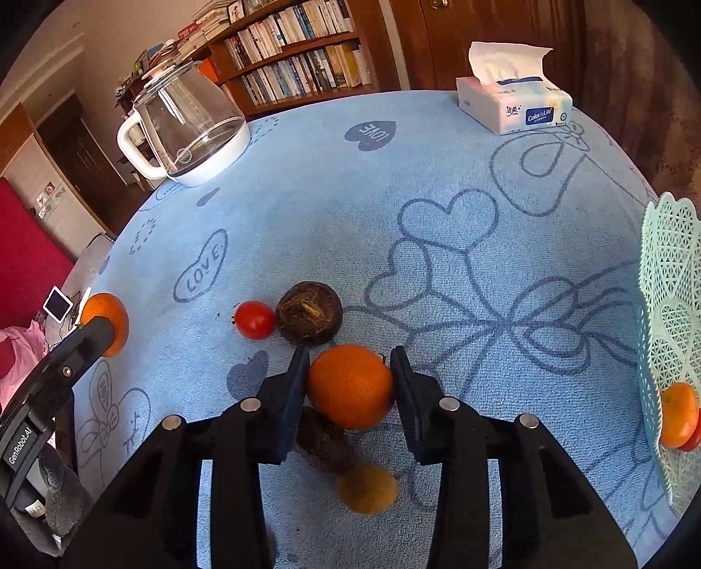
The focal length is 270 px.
- How far away from the viewer does pixel [465, 416] sit? Tell me briefly.
- Its depth is about 71 mm.
- the depth at pixel [308, 377]? Tell me briefly.
- Depth: 108 mm.
- Distance of pixel [161, 169] from the lens? Tell me briefly.
- 351 mm from the camera.
- How much greater is the camera distance to pixel [233, 68] than to pixel [509, 106]? Tell me briefly.
- By about 800 mm.
- From this vantage point, how far off is pixel [489, 180]? Tell me briefly.
- Depth: 190 mm.
- what depth is pixel [302, 439] at
Tell me briefly.
- Pixel [302, 439] sits about 105 mm away.
